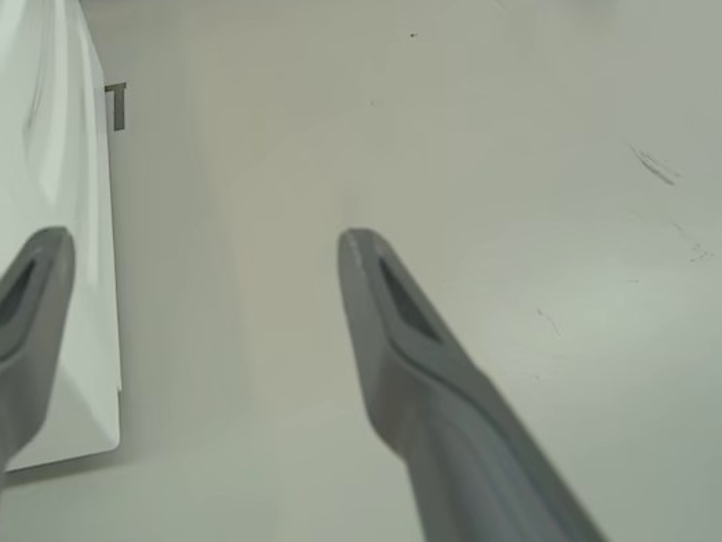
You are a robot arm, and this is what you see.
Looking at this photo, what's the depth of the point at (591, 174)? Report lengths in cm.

roughly 60.1 centimetres

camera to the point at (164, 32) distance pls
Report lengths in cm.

roughly 76.2 centimetres

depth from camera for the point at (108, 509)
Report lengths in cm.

roughly 41.2 centimetres

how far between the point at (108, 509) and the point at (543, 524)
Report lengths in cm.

roughly 40.5 centimetres

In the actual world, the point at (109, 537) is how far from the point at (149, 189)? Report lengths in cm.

roughly 30.9 centimetres

